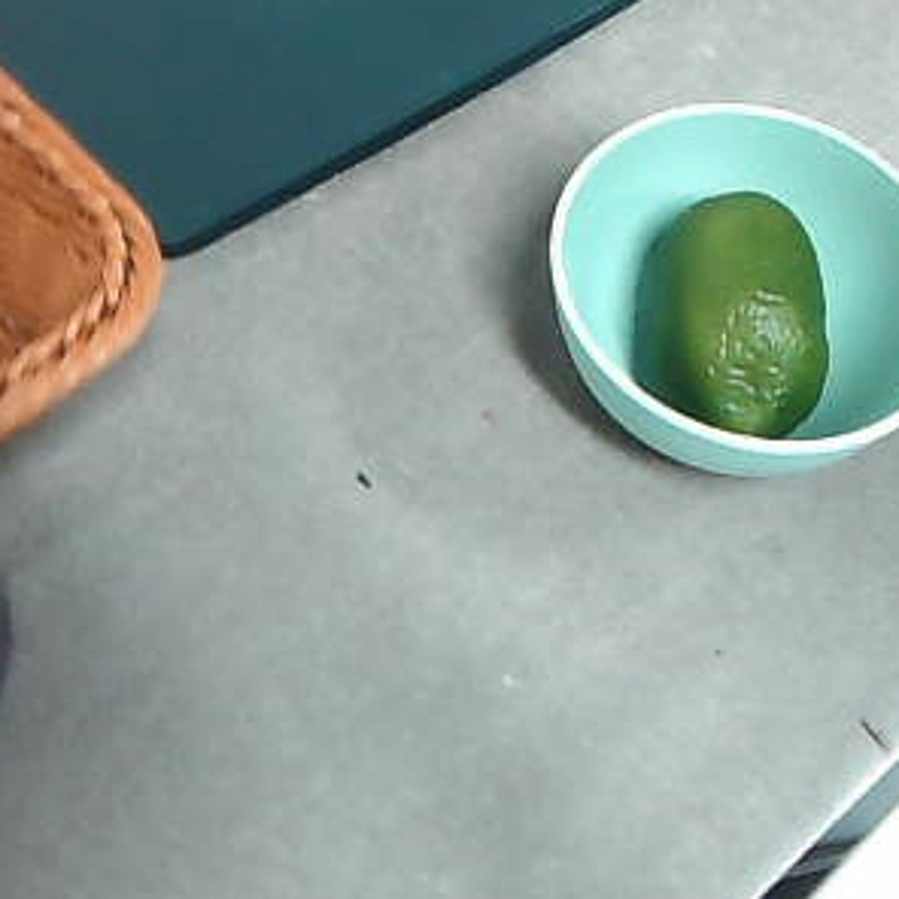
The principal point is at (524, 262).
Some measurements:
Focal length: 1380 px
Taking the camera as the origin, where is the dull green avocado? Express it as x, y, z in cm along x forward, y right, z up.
39.9, 6.1, -2.6
